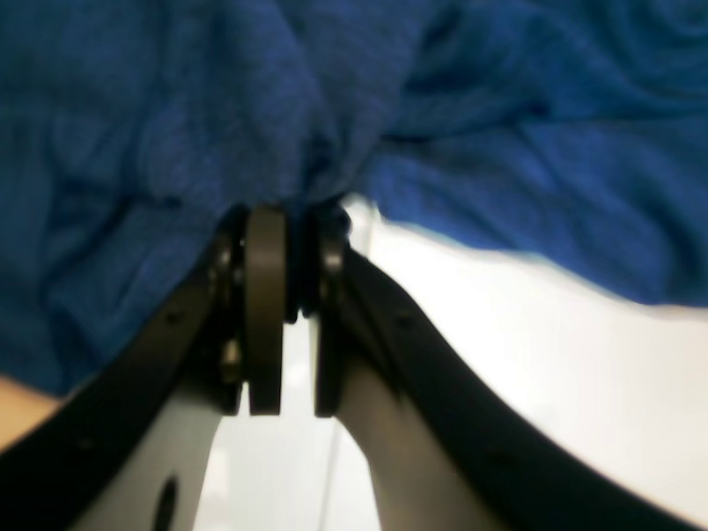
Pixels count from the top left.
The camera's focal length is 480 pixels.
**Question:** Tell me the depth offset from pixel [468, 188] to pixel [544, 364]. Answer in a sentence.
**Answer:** Compared with pixel [468, 188], pixel [544, 364] is farther from the lens by 3.6 centimetres.

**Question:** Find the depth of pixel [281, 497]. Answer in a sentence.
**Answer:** From the viewpoint of this photo, pixel [281, 497] is 19.6 centimetres away.

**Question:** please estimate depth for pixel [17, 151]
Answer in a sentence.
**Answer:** As far as I can tell, pixel [17, 151] is 14.2 centimetres from the camera.

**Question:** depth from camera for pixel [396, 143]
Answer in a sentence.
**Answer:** The range from the camera to pixel [396, 143] is 15.4 centimetres.

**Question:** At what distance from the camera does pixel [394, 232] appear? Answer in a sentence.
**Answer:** The depth at pixel [394, 232] is 15.9 centimetres.

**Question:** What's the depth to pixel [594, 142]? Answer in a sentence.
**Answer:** From the viewpoint of this photo, pixel [594, 142] is 15.8 centimetres away.

